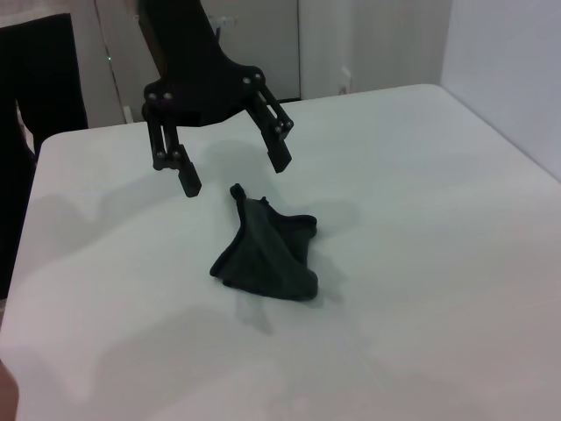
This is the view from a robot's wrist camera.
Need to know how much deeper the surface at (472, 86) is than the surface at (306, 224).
The surface at (472, 86) sits 8.4 inches further back.
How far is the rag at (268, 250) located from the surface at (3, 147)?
Roughly 39.0 inches.
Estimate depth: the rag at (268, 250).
Approximately 19.0 inches.
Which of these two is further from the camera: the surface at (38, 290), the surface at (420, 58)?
The surface at (420, 58), I'd say.
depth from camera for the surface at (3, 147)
It's roughly 48.2 inches from the lens.
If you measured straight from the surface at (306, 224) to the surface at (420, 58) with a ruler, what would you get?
Somewhere around 30.8 inches.
